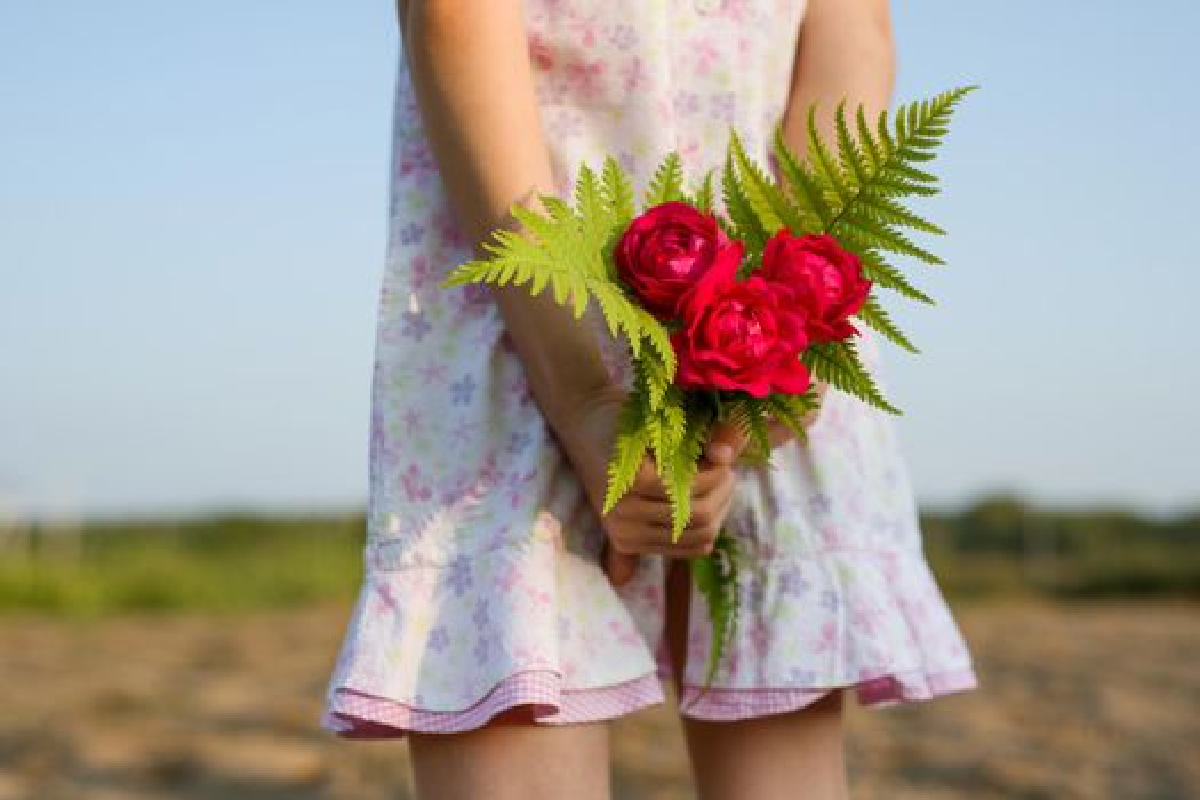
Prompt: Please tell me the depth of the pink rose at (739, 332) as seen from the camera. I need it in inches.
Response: 45.0 inches

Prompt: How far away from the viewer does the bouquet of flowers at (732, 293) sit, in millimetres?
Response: 1151 millimetres

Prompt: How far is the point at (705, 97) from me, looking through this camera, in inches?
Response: 53.6 inches

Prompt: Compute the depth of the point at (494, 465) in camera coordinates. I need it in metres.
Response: 1.280 metres

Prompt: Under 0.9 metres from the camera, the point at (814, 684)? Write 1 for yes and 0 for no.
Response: 0

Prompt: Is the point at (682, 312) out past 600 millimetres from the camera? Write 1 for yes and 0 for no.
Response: 1

